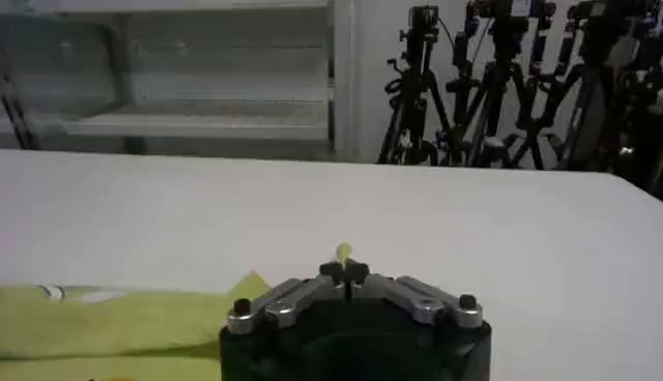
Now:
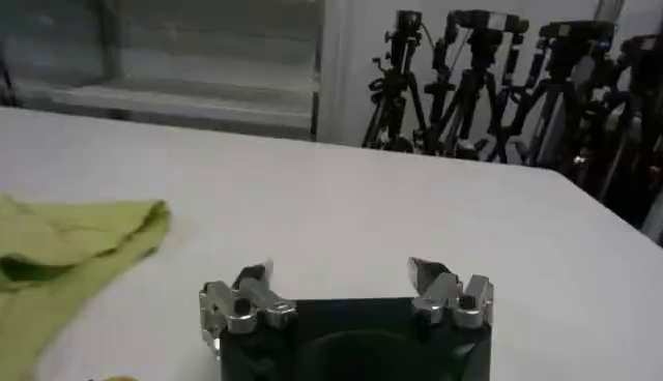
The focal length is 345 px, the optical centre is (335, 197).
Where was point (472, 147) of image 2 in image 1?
[501, 144]
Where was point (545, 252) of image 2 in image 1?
[634, 287]
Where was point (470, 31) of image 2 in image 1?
[491, 21]
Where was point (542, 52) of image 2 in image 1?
[571, 35]
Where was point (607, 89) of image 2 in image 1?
[650, 69]
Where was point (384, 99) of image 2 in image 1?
[403, 102]
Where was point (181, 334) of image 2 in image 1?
out of view
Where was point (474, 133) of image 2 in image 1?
[502, 128]
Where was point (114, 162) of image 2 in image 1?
[121, 204]
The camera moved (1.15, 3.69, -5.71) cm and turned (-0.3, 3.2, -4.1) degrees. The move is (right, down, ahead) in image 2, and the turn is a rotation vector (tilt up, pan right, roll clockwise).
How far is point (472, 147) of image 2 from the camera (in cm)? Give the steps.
In image 1: (501, 144)
Lens distortion: small
With the camera's turn undone = (501, 144) rotated by (0.3, -3.2, 4.1) degrees = (481, 155)
Disparity in x = 481 - 472 = 9 px, too small to triangulate
Depth by eye ≈ 125.2 cm
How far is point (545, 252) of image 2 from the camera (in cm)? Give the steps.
In image 1: (634, 287)
Lens distortion: small
With the camera's turn undone = (634, 287) rotated by (0.3, -3.2, 4.1) degrees = (595, 301)
Disparity in x = 595 - 545 = 50 px
Pixels from centre = 595 - 335 = 260 px
Depth = (focal length * move right - pixels from centre * move ahead) / disparity = (345 * 1.15 - 260 * (-5.71)) / 50 = (396.75 - (-1484.6)) / 50 = 1881.35 / 50 = 37.6 cm
